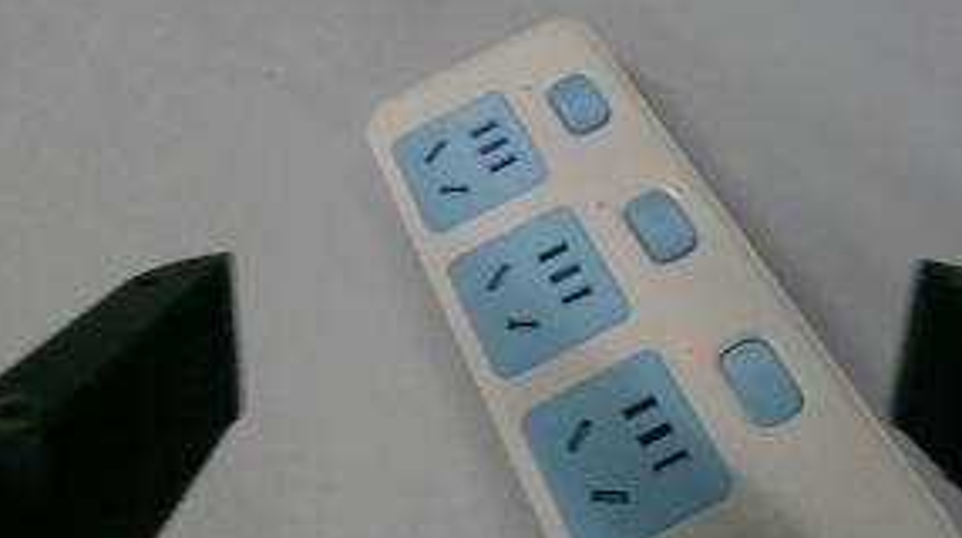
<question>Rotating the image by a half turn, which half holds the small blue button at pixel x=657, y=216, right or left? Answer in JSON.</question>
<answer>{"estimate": "left"}</answer>
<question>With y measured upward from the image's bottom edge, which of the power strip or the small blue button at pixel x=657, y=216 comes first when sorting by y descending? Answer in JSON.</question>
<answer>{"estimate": "the small blue button"}</answer>
